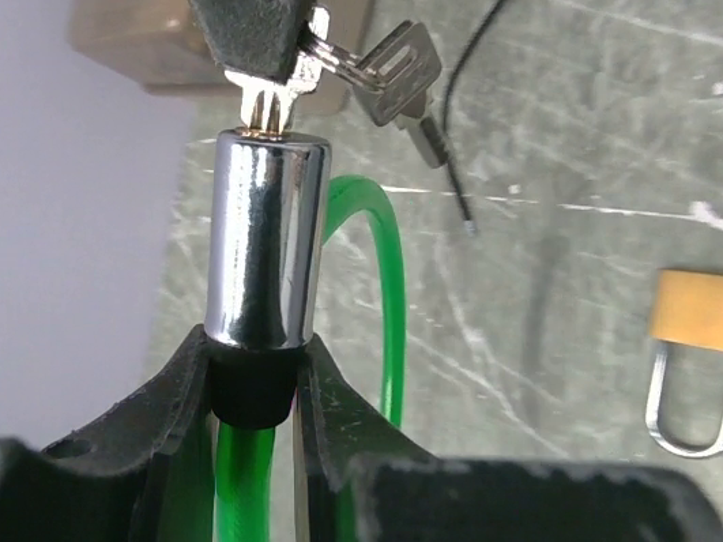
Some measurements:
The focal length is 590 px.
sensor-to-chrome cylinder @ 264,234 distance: 10.4cm
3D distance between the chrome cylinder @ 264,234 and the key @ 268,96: 2.5cm
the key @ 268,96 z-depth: 10.4cm
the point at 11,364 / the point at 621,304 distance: 60.8cm
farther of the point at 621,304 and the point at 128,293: the point at 128,293
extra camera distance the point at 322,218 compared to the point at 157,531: 5.7cm
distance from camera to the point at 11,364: 61.9cm
